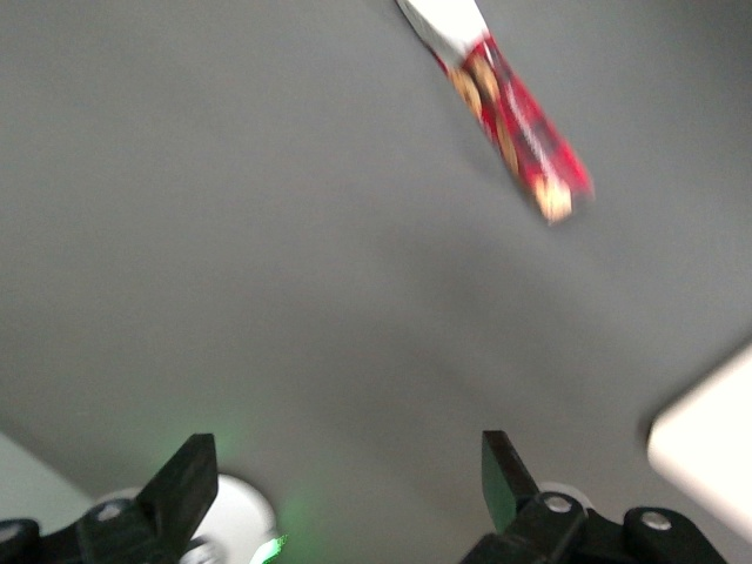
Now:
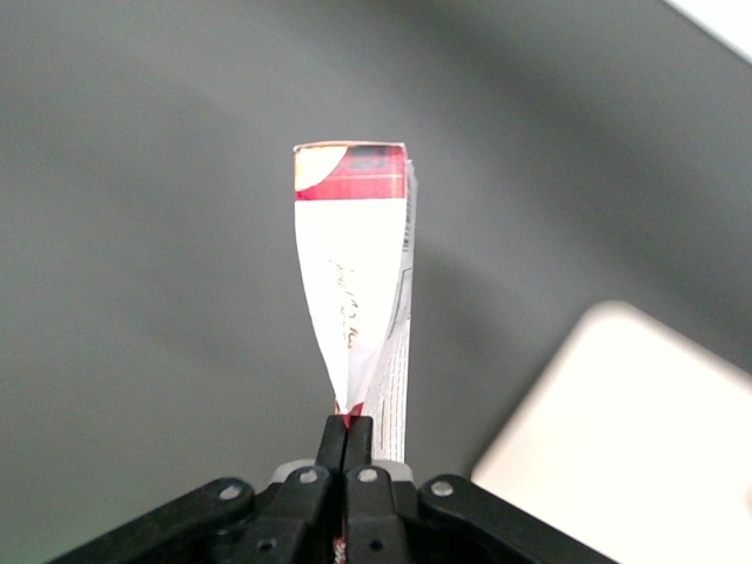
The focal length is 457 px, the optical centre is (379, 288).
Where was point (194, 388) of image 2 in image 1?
[376, 302]
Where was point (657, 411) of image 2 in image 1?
out of view
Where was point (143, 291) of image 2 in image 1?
[340, 200]
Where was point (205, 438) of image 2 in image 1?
[378, 352]
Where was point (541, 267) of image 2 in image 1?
out of view
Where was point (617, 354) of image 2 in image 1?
out of view
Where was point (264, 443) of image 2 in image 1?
[439, 364]
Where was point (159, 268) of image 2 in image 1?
[360, 176]
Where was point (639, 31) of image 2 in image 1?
out of view
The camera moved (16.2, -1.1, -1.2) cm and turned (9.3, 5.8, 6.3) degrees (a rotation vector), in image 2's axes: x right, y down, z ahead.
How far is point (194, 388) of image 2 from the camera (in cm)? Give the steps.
In image 1: (376, 302)
Lens distortion: small
With the camera's turn undone = (376, 302) rotated by (-9.3, -5.8, -6.3) degrees = (335, 380)
Disparity in x = 335 − 194 = 141 px
Pixels from centre = 335 − 379 = -44 px
Depth = (focal length × move right − pixels from centre × move ahead) / disparity = (457 × 16.2 − (-44) × (-1.2)) / 141 = (7403.4 − 52.8) / 141 = 7350.6 / 141 = 52.1 cm
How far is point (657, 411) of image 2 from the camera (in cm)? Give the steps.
In image 1: out of view, so can't triangulate
Depth ≈ 47.2 cm
